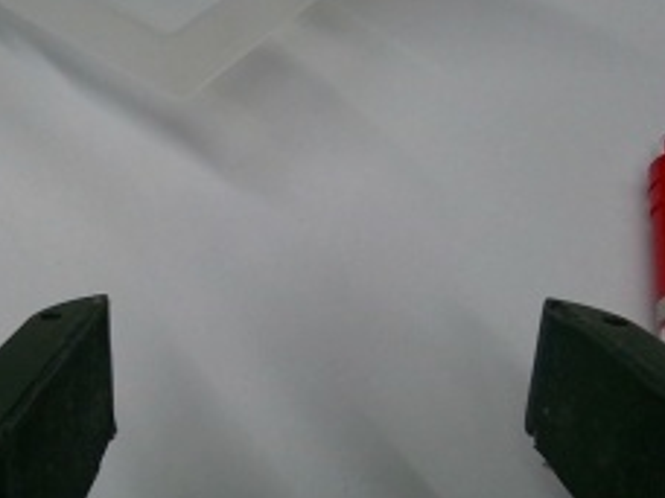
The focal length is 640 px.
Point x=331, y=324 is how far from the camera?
0.145m
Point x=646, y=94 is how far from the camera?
0.194m
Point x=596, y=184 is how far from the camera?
0.172m
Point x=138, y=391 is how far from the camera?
0.133m
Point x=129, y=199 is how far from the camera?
0.166m
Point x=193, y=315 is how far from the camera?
0.145m
